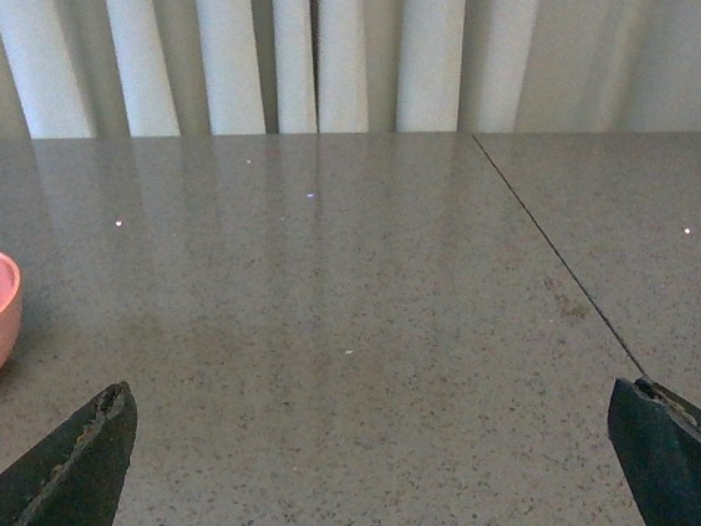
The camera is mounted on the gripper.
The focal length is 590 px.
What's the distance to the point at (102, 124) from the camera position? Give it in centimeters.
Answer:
75.2 cm or so.
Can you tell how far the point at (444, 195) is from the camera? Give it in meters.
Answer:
Close to 0.598 m.
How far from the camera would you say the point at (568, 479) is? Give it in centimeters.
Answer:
It's 29.0 cm away.
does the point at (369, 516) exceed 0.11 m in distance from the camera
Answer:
yes
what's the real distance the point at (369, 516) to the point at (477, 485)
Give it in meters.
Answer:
Around 0.055 m, point to point.
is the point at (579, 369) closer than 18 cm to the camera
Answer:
no
